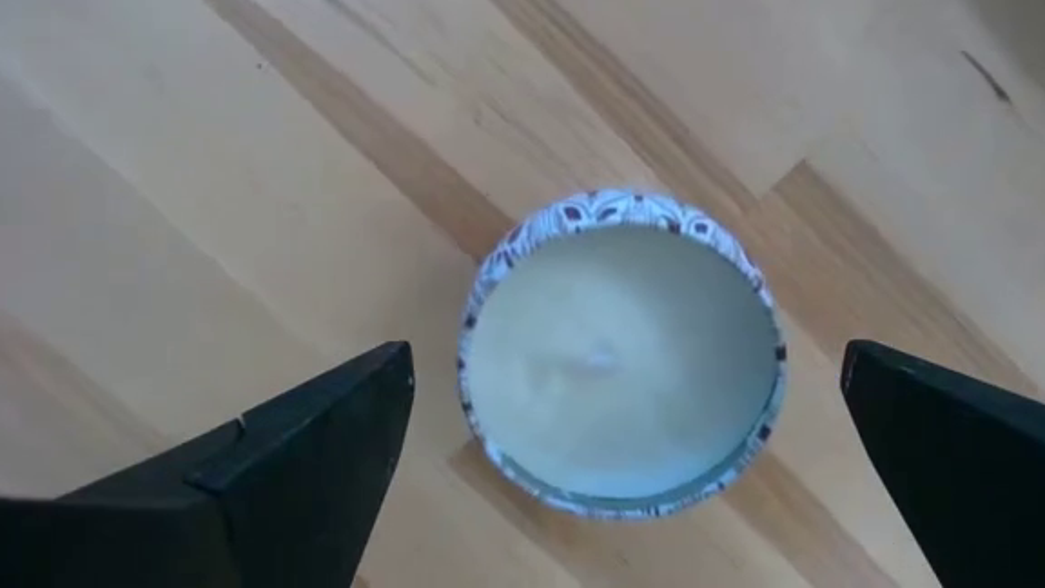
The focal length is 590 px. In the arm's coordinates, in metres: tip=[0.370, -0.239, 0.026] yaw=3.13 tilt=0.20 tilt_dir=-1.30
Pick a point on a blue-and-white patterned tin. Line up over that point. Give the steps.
Blue-and-white patterned tin: at (625, 351)
Spot straight below the gripper: (640, 352)
Error right in the image ≈ -0.003 m
Error up in the image ≈ 0.000 m
Image right, in the arm's axes = (cos(yaw), sin(yaw)) = (cos(3.13), sin(3.13)) = (-1.000, 0.012)
Image up, in the arm's axes = (-sin(yaw), cos(yaw)) = (-0.012, -1.000)
Move = error right × image right + error up × image up = -0.003 × (-1.000, 0.012) + 0.000 × (-0.012, -1.000) = (0.003, 0.000) m
Goal = tip + move = (0.370, -0.239) + (0.003, 0.000) = (0.373, -0.239) m
Length of the move = √(0.003² + 0.000²) = 0.003 m
Lined up to begin with (within 0.02 m)? 0.003 < 0.02, so yes
